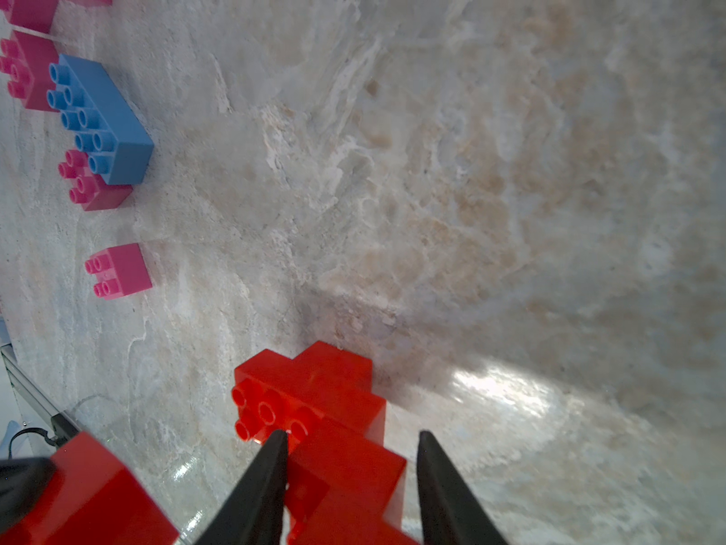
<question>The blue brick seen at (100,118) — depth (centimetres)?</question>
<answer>16.4 centimetres</answer>
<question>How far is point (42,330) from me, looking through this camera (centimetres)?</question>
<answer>36.9 centimetres</answer>
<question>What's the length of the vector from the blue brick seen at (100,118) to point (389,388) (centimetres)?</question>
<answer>20.2 centimetres</answer>
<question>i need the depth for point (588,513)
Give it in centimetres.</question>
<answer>11.1 centimetres</answer>
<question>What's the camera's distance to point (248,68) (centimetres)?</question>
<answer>13.4 centimetres</answer>
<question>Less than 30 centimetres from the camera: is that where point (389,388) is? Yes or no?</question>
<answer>yes</answer>
